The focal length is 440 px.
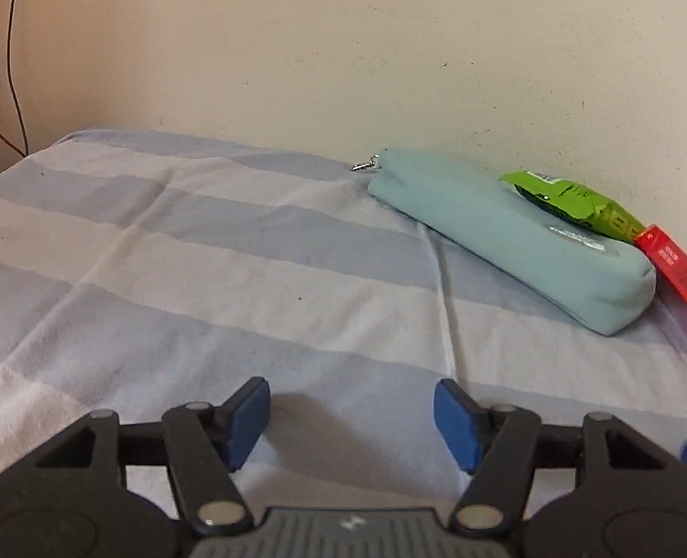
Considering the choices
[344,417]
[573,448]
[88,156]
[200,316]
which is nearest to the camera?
[573,448]

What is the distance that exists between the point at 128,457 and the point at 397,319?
144mm

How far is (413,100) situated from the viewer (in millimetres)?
338

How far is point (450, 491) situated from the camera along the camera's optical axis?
134mm

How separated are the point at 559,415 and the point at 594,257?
0.327ft

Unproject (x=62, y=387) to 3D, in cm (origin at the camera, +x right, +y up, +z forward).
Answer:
(-11.1, -4.2, 14.2)

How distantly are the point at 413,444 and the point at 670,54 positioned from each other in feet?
1.250

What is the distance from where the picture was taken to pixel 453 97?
1.087 ft

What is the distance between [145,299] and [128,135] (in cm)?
24.7

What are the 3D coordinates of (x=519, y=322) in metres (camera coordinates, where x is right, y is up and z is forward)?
(0.093, -0.023, 0.218)

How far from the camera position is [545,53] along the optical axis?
293 millimetres

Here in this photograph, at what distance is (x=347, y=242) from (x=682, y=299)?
21.1 centimetres

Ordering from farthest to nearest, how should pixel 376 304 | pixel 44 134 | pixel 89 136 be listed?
pixel 44 134, pixel 89 136, pixel 376 304

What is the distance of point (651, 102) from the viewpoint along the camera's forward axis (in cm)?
29.1

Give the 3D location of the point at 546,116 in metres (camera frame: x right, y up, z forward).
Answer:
(0.171, 0.138, 0.323)

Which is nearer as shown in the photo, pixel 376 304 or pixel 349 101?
pixel 376 304

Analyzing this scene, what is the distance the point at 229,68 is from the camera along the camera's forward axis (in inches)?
13.51

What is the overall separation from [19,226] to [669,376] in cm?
40.5

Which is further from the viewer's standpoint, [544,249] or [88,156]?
[88,156]

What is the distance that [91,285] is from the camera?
0.191 metres

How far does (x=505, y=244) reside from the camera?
24.8 centimetres

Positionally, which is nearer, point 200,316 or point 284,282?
point 200,316

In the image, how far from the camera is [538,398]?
174 mm
